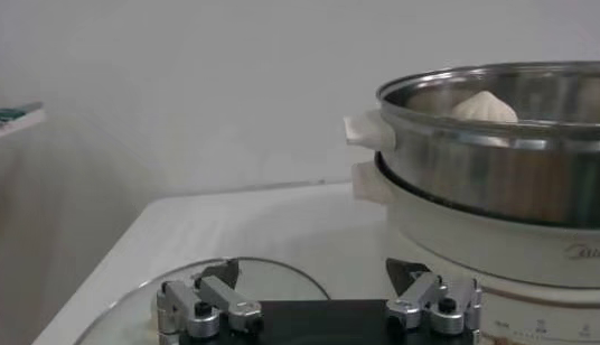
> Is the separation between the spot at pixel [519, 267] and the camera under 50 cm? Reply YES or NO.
YES
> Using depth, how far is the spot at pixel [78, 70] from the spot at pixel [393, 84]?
545 mm
